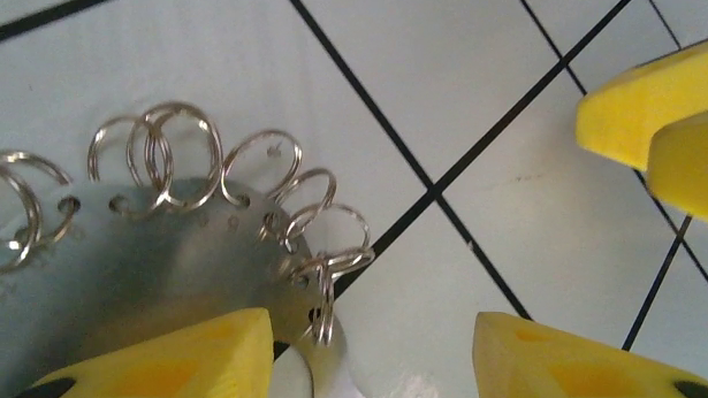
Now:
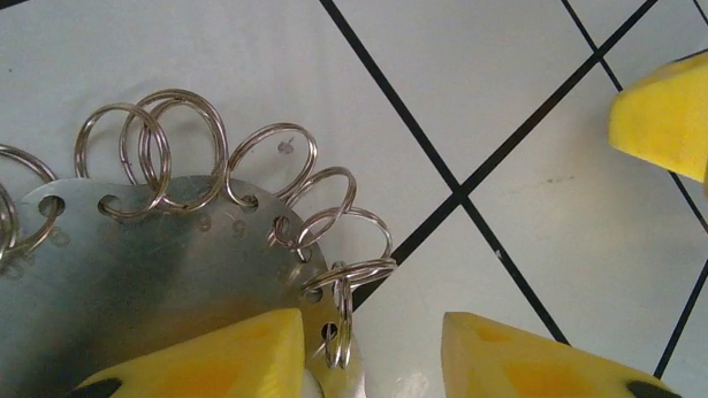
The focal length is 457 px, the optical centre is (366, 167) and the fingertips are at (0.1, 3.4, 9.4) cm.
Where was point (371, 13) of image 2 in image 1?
[349, 27]
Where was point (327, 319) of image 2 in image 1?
[313, 305]
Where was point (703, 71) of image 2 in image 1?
[660, 75]
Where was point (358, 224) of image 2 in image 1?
[339, 218]
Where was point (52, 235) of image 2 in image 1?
[70, 231]
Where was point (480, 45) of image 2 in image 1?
[452, 54]
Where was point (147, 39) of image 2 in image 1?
[149, 57]
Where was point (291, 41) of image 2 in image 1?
[277, 56]
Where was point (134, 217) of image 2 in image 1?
[140, 215]
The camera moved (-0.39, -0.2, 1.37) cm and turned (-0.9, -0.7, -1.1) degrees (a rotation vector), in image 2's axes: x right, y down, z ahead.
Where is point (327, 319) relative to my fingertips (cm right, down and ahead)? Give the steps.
Match in image 1: (313, 305)
Lens distortion: small
Corrected for the turn = (313, 305) rotated by (0.9, 0.7, 1.1) degrees = (316, 296)
Parallax in y = 296 - 319 = -23 px
Pixels from centre = 296 - 167 = 129 px
Depth = (focal length * move down - pixels from centre * move ahead) / parallax = (457 * (-0.2) - 129 * 1.37) / (-23) = (-91.4 - 176.73) / (-23) = -268.13 / (-23) = 11.7 cm
Right of the camera = (x - centre x) * depth / focal length = (327 - 366) * 11.7 / 457 = -1.0 cm
Down from the camera = (y - centre y) * depth / focal length = (319 - 167) * 11.7 / 457 = 3.9 cm
Offset = (right, down, depth) - fingertips = (-1.0, 3.9, 11.7) - (0.1, 3.4, 9.4) = (-1.1, 0.5, 2.3) cm
Between the fingers? no
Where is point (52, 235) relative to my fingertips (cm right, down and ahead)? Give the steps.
Match in image 1: (70, 231)
Lens distortion: small
Corrected for the turn = (70, 231) rotated by (0.9, 0.7, 1.1) degrees = (77, 218)
Parallax in x = 77 - 52 = 25 px
Pixels from centre = 77 - 366 = -289 px
Depth = (focal length * move right - pixels from centre * move ahead) / parallax = (457 * (-0.39) - (-289) * 1.37) / 25 = (-178.23 - (-395.93)) / 25 = 217.7 / 25 = 8.7 cm
Right of the camera = (x - centre x) * depth / focal length = (52 - 366) * 8.7 / 457 = -6.0 cm
Down from the camera = (y - centre y) * depth / focal length = (235 - 167) * 8.7 / 457 = 1.3 cm
Offset = (right, down, depth) - fingertips = (-6.0, 1.3, 8.7) - (0.1, 3.4, 9.4) = (-6.1, -2.1, -0.7) cm
Between the fingers? no
